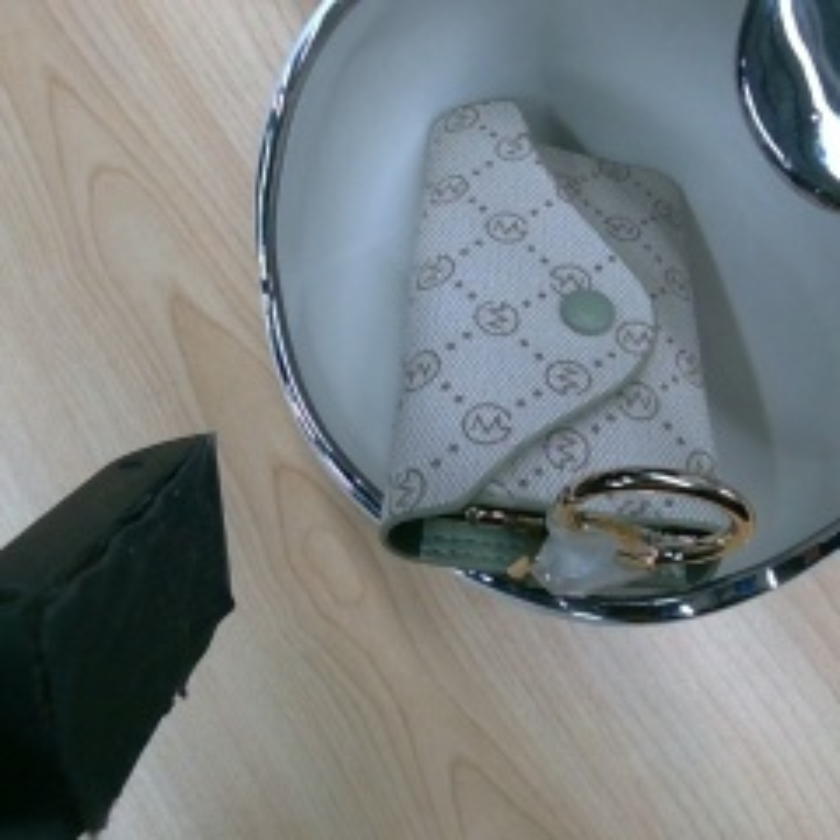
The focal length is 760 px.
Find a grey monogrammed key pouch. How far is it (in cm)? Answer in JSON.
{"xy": [554, 393], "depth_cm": 13.5}
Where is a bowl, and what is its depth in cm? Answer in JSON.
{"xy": [831, 169], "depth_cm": 10.5}
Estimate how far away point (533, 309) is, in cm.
14.6
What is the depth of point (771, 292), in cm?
16.4
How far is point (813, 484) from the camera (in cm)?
14.0
